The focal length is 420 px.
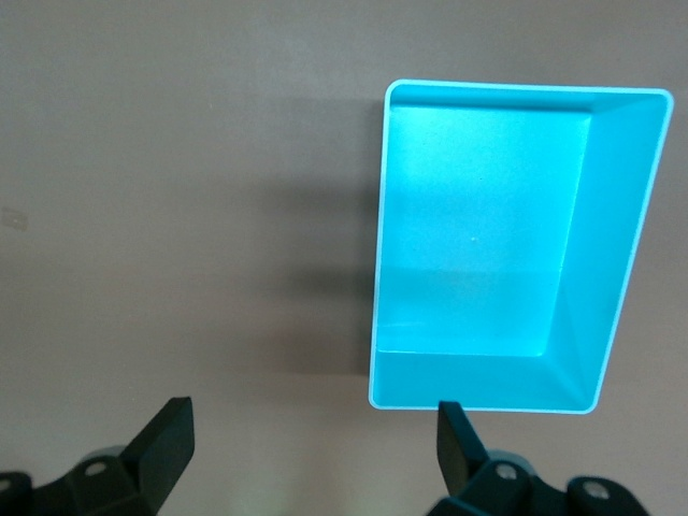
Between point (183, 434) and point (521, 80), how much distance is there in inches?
17.85

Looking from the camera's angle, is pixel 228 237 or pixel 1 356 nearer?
pixel 228 237

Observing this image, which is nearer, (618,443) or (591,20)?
(591,20)

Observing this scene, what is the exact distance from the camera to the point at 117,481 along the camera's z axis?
10.3cm

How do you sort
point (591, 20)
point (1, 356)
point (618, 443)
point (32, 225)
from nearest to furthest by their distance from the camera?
point (591, 20) → point (32, 225) → point (1, 356) → point (618, 443)

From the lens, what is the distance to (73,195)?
1.553 ft

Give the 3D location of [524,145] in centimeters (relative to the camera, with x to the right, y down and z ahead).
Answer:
(19.5, -12.5, 45.4)

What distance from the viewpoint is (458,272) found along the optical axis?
0.498 meters

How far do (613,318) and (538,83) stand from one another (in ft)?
0.832

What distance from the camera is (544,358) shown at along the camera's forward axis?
20.58 inches

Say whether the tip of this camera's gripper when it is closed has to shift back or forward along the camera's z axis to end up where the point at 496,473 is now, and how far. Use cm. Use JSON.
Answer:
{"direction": "back", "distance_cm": 6.0}

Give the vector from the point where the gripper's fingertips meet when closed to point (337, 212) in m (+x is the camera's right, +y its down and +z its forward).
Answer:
(0.000, -0.114, 0.314)

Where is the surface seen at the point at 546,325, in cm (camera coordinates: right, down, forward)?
(25.0, 8.2, 51.8)

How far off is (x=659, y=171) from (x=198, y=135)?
20.28 inches

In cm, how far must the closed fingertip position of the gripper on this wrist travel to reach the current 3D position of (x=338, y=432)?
44.2

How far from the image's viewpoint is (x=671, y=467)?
584 mm

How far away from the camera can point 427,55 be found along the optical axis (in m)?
0.429

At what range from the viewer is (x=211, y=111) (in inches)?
17.57

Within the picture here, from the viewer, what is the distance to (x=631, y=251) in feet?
1.259

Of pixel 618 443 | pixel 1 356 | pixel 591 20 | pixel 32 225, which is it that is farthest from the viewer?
pixel 618 443

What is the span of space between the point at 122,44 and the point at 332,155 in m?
0.245

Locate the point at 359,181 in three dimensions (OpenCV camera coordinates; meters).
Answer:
(0.015, -0.088, 0.468)

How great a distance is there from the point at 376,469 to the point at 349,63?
20.73 inches

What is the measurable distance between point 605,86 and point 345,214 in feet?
1.011

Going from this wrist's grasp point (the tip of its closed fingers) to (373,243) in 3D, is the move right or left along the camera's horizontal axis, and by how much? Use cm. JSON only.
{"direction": "right", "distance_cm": 4.2}

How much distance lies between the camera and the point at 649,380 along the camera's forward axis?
542 mm
